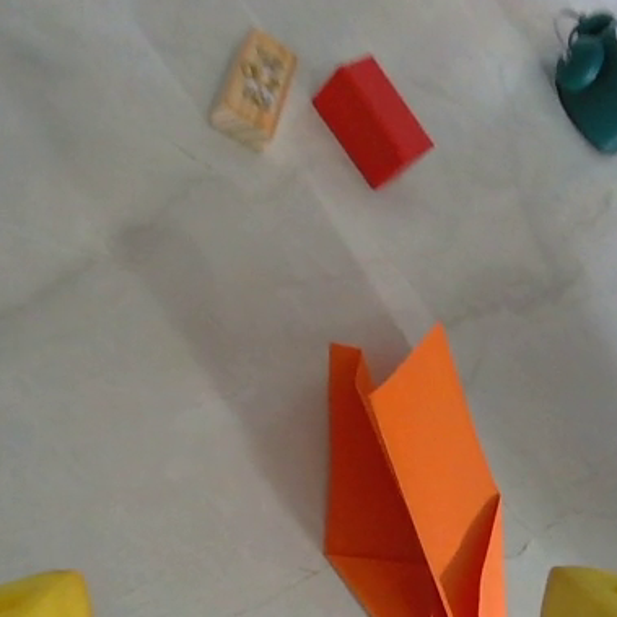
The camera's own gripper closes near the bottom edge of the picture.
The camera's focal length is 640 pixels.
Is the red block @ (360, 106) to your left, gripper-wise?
no
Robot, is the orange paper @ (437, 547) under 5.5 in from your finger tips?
no
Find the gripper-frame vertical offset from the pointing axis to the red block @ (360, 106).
up 0.047 m
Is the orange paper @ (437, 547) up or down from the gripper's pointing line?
down
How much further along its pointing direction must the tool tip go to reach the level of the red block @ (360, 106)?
~0.283 m
